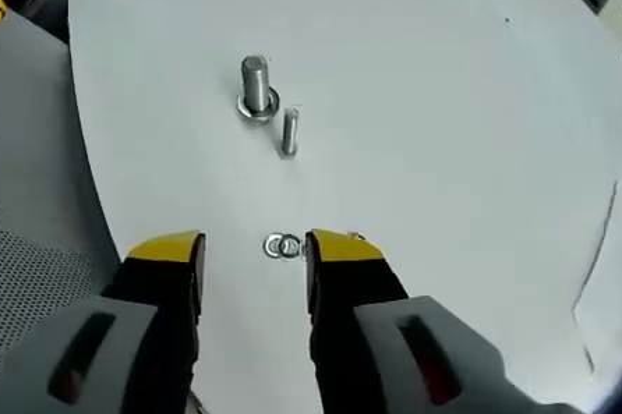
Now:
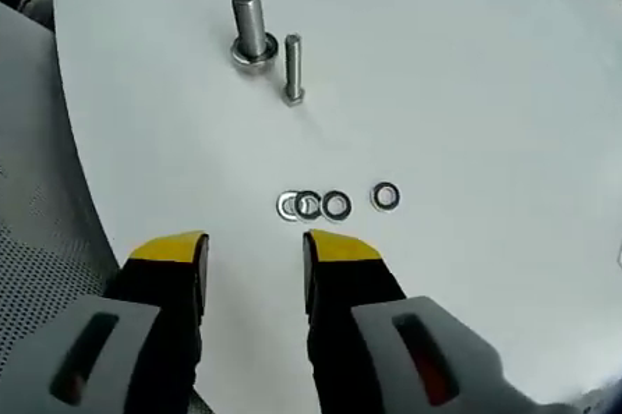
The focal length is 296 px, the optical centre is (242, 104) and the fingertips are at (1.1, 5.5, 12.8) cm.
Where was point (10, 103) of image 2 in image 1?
[27, 122]
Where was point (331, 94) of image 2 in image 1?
[322, 147]
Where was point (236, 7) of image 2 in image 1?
[245, 72]
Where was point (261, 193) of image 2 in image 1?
[251, 232]
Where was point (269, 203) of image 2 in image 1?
[258, 242]
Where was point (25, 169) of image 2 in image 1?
[37, 178]
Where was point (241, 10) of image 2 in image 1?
[250, 76]
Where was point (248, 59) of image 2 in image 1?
[251, 112]
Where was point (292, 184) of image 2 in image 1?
[278, 228]
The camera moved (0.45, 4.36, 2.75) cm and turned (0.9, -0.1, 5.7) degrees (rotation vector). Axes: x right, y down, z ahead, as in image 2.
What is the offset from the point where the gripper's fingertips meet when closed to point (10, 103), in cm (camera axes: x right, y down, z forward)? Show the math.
In image 1: (27, 122)
Lens distortion: too large to triangulate
Estimated depth ≈ 22.4 cm
Right of the camera ≈ -22.7 cm
Down from the camera ≈ 0.0 cm
Offset = (right, down, depth) − fingertips = (-22.7, 0.0, 22.4) − (1.1, 5.5, 12.8) = (-23.8, -5.5, 9.6) cm
If I closed now, would that point be between the fingertips? no
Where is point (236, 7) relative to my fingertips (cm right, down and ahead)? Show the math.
In image 1: (245, 72)
Lens distortion: small
Corrected for the turn = (245, 72) rotated by (-0.9, 0.1, -5.7) degrees = (243, 77)
Parallax in y = 77 − 7 = 70 px
Pixels from centre = 77 − 104 = -27 px
Depth = (focal length × move down − pixels from centre × move ahead) / parallax = (296 × 4.36 − (-27) × 2.75) / 70 = (1290.56 − (-74.25)) / 70 = 1364.81 / 70 = 19.5 cm
Right of the camera ≈ -0.4 cm
Down from the camera ≈ -6.6 cm
Offset = (right, down, depth) − fingertips = (-0.4, -6.6, 19.5) − (1.1, 5.5, 12.8) = (-1.5, -12.1, 6.7) cm
If I closed now, would that point be between the fingertips? no
